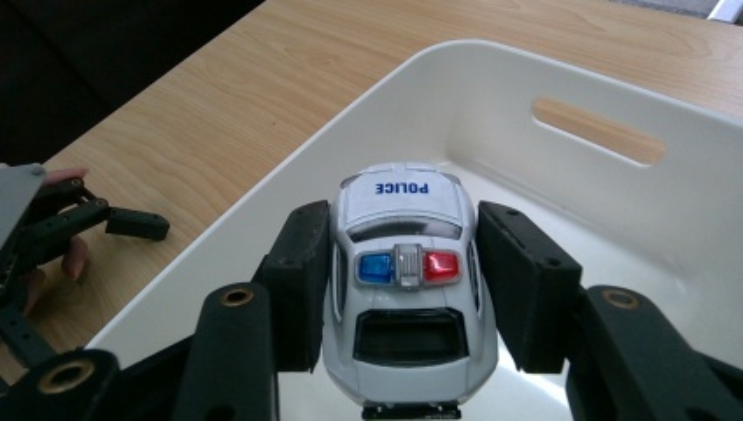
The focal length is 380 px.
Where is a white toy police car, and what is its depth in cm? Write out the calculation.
Location: (403, 297)
Edges: (328, 285), (486, 285)
Size in pixels = 486 - 328 = 158 px
Actual size: about 3.8 cm
Depth = focal length * actual size / size in pixels = 380 * 3.8 / 158 = 9.1 cm
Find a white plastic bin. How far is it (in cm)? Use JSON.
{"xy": [605, 206], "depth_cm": 23.0}
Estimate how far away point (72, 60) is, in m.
0.925
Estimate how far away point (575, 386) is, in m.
0.071
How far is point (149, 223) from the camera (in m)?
0.277
